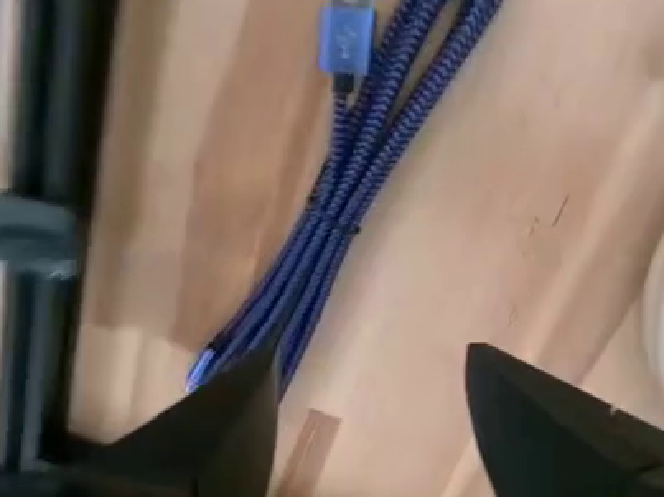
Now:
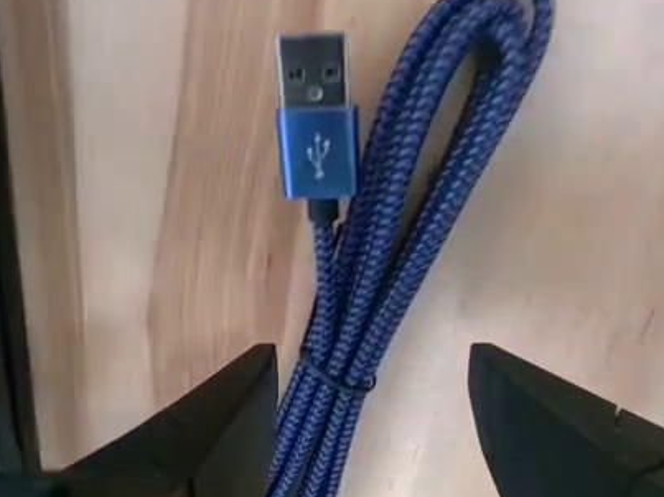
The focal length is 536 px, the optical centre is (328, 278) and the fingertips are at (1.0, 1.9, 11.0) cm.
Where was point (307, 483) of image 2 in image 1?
[296, 307]
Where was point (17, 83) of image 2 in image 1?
out of view
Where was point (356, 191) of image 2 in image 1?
[368, 73]
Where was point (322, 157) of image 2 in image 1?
[348, 43]
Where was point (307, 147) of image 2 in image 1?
[339, 35]
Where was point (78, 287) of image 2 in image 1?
[147, 135]
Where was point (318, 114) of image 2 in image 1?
[350, 12]
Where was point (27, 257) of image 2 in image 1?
[116, 95]
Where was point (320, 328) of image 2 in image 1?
[327, 177]
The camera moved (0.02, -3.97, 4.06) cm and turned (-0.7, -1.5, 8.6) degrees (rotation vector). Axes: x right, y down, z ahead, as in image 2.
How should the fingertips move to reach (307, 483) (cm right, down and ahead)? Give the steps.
Match in image 1: (296, 307)
Lens distortion: small
Corrected for the turn = (296, 307) rotated by (0.7, 1.5, -8.6) degrees = (314, 304)
Parallax in y = 304 - 483 = -179 px
Pixels from centre = 304 - 278 = 26 px
Depth = (focal length · move down - pixels from centre · move ahead) / parallax = (536 · (-3.97) - 26 · 4.06) / (-179) = (-2127.92 - 105.56) / (-179) = -2233.48 / (-179) = 12.5 cm
Right of the camera = (x - centre x) · depth / focal length = (307 - 328) · 12.5 / 536 = -0.5 cm
Down from the camera = (y - centre y) · depth / focal length = (483 - 278) · 12.5 / 536 = 4.8 cm
Offset = (right, down, depth) - fingertips = (-0.5, 4.8, 12.5) - (1.0, 1.9, 11.0) = (-1.5, 2.9, 1.5) cm
Would the fingertips close on that exact spot? no
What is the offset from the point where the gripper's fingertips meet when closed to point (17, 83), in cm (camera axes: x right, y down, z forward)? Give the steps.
Match in image 1: out of view, so can't triangulate
Depth ≈ 10.5 cm
Right of the camera = (x - centre x) · depth / focal length = (17 - 328) · 10.5 / 536 = -6.1 cm
Down from the camera = (y - centre y) · depth / focal length = (83 - 278) · 10.5 / 536 = -3.8 cm
Offset = (right, down, depth) - fingertips = (-6.1, -3.8, 10.5) - (1.0, 1.9, 11.0) = (-7.1, -5.7, -0.5) cm
Would the fingertips close on that exact spot? no
